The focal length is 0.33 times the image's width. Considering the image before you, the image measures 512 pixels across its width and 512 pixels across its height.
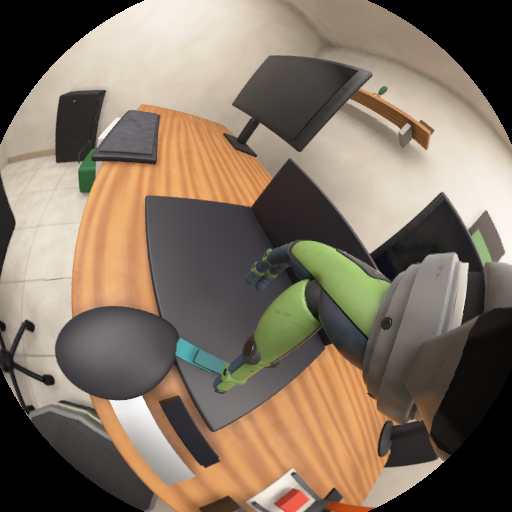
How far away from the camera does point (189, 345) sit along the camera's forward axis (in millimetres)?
199

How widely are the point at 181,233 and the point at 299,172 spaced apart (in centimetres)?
30.9

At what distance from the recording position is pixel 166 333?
187 mm

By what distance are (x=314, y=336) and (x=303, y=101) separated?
98.5cm

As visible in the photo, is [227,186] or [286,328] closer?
[286,328]

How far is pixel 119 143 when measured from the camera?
32.1 cm

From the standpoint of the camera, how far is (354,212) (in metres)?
1.149

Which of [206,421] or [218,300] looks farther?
[218,300]

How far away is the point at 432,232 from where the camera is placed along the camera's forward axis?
11.36 inches

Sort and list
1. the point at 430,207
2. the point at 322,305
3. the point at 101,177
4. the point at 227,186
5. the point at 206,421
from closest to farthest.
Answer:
1. the point at 322,305
2. the point at 206,421
3. the point at 101,177
4. the point at 430,207
5. the point at 227,186

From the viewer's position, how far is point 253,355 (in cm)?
9.0

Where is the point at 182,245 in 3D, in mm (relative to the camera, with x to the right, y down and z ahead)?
(-140, -20, 299)

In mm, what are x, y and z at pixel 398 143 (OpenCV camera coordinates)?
(1102, -870, 752)

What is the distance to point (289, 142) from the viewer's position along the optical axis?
0.672m

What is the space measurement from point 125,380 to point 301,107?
1060 mm

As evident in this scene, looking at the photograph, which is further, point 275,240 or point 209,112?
point 209,112

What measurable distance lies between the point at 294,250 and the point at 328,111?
0.787m

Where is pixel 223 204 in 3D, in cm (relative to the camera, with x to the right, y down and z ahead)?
(-9.1, -14.3, 44.8)

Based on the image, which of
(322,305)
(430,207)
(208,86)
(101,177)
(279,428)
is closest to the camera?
(322,305)

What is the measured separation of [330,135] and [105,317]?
1815mm

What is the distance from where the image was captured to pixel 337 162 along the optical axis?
1.188 meters

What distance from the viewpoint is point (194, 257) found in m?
0.300

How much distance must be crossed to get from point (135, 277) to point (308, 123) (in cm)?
85.5
